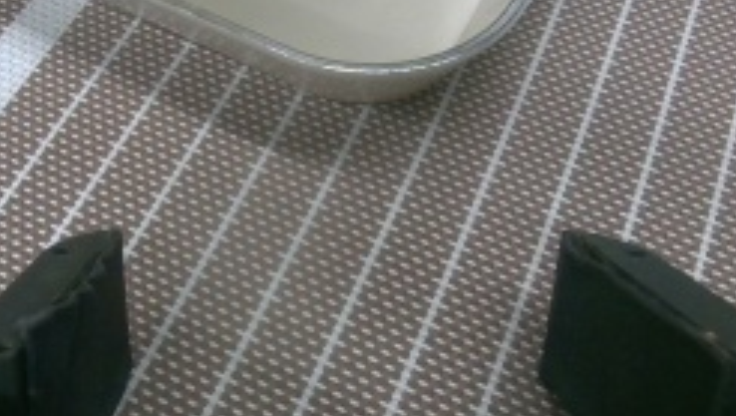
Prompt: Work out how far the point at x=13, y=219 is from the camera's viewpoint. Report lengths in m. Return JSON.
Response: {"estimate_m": 0.109}

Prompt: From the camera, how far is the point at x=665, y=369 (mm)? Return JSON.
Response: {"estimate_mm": 72}

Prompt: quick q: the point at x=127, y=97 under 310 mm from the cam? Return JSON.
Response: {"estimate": true}

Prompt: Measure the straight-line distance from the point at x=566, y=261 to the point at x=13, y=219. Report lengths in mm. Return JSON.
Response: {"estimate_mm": 91}

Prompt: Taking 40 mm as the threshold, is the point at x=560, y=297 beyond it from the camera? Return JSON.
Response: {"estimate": true}

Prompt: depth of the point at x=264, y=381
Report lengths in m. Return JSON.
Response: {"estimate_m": 0.103}

